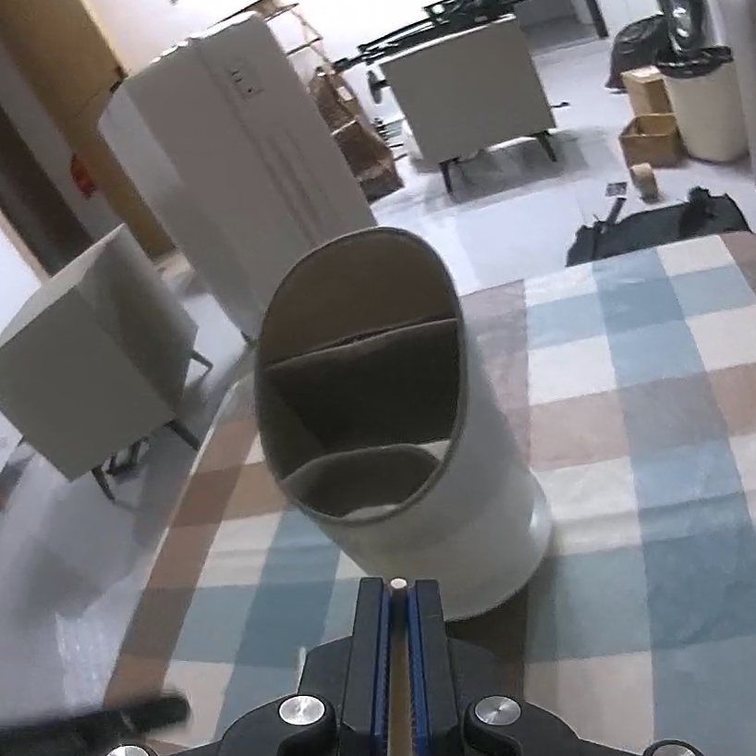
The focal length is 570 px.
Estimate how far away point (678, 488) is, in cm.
29.8
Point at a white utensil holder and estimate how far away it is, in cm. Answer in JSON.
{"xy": [430, 472], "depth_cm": 23.5}
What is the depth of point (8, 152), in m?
2.860
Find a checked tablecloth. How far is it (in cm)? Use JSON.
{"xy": [754, 455], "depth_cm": 28.8}
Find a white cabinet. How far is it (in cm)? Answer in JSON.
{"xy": [236, 151], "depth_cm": 86.1}
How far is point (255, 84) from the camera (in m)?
0.817
